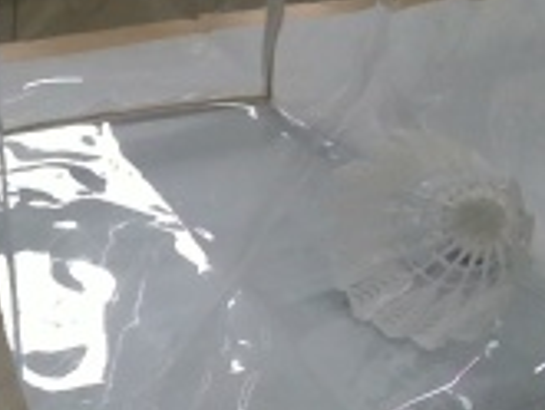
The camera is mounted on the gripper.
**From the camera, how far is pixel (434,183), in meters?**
0.347 meters

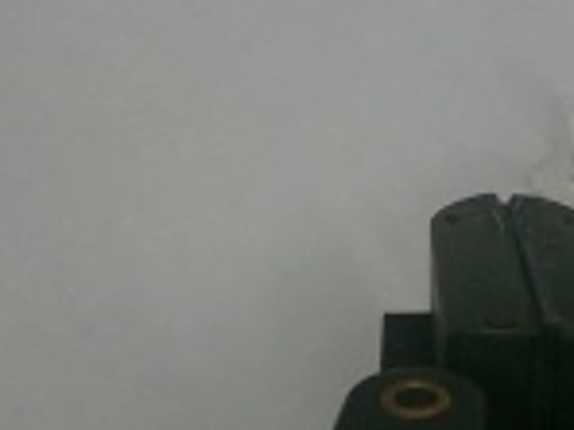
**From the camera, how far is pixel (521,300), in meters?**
0.087 meters

